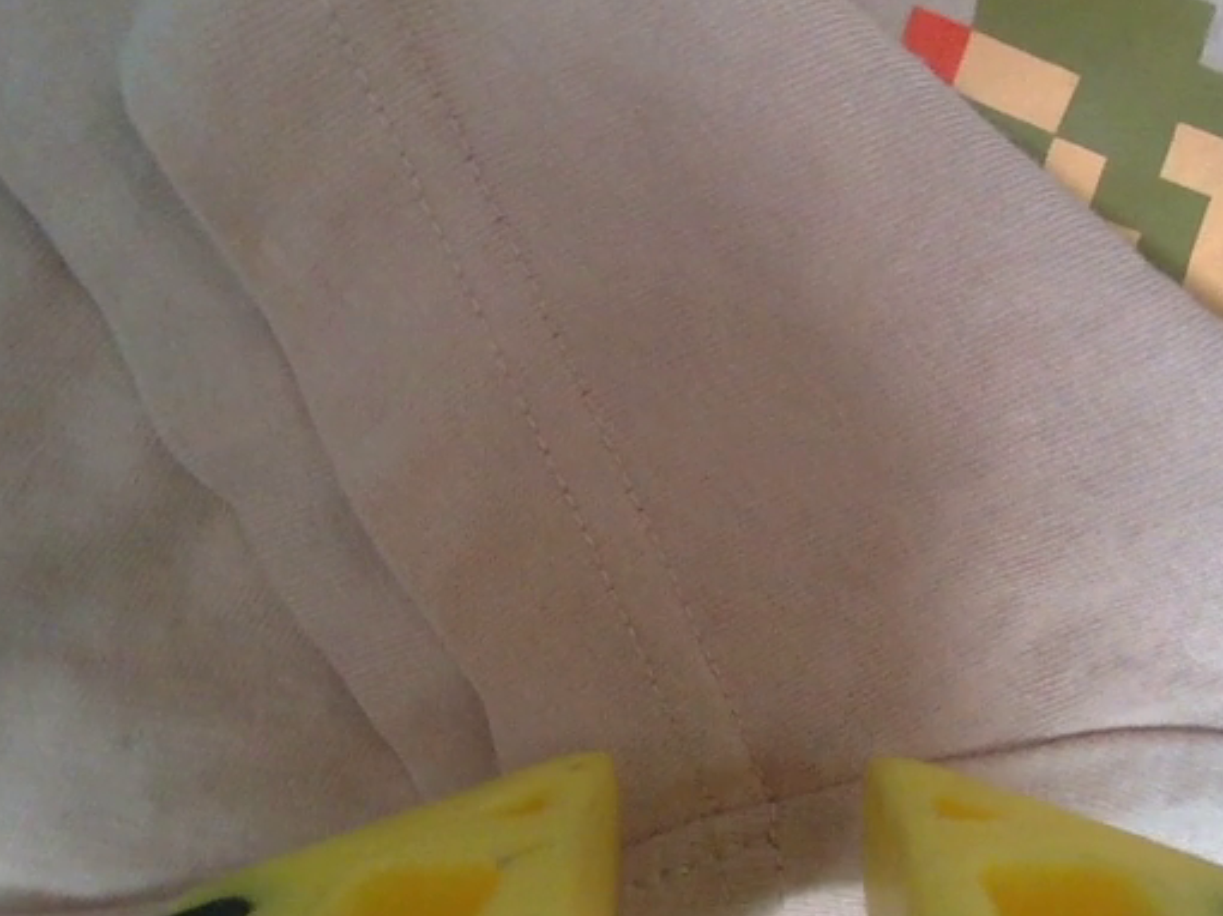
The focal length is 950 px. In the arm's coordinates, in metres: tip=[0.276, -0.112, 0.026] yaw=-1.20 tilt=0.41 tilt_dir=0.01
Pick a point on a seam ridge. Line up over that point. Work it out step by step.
Seam ridge: at (583, 523)
Spot straight below the gripper: (721, 755)
Error right in the image ~ -0.015 m
Error up in the image ~ 0.025 m
Image right, in the arm's axes = (cos(yaw), sin(yaw)) = (cos(-1.20), sin(-1.20)) = (0.362, -0.932)
Image up, in the arm's axes = (-sin(yaw), cos(yaw)) = (0.932, 0.362)
Move = error right * image right + error up * image up = -0.015 * (0.362, -0.932) + 0.025 * (0.932, 0.362) = (0.018, 0.023) m
New position = tip + move = (0.276, -0.112) + (0.018, 0.023) = (0.294, -0.089) m
Distance to move = sqrt(0.018**2 + 0.023**2) = 0.029 m
Lined up to begin with (within 0.02 m)? 0.029 >= 0.02, so no
